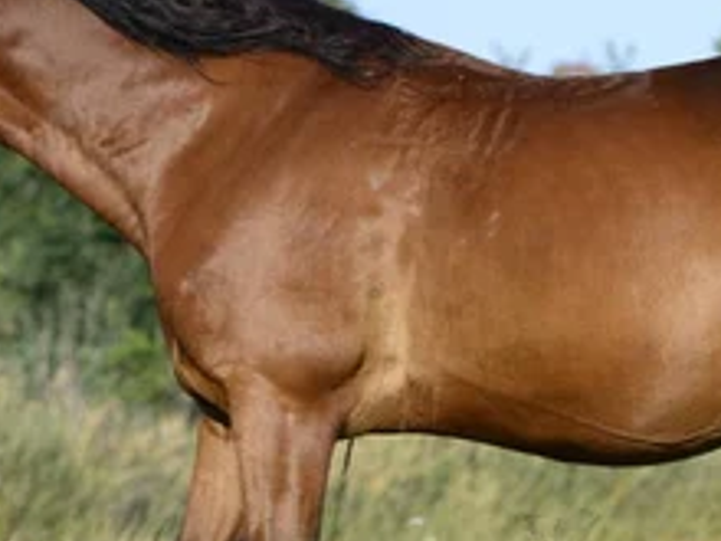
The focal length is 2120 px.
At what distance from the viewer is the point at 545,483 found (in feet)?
37.3

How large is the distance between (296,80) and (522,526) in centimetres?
521

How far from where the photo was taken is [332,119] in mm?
5843

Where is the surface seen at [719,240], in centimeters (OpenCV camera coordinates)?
(93, -8, 545)

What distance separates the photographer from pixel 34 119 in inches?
243

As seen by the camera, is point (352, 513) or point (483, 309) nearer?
point (483, 309)

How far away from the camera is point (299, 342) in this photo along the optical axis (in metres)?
5.59

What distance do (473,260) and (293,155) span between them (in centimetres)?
60

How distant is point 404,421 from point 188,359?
2.01ft

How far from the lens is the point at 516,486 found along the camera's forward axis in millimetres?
11303

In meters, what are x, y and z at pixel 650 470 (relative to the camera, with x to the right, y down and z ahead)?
(1.53, 1.06, 11.12)

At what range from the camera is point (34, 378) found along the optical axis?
13.7 m

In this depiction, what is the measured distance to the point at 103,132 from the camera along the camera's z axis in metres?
6.07

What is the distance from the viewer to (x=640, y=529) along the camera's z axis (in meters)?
10.8

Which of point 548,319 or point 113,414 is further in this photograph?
point 113,414

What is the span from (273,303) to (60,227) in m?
12.9

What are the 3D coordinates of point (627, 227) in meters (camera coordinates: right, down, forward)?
(0.70, -0.11, 5.50)

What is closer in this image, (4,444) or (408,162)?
(408,162)

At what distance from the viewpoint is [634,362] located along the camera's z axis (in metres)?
5.49

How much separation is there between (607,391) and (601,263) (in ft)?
1.11

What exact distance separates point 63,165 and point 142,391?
8863mm
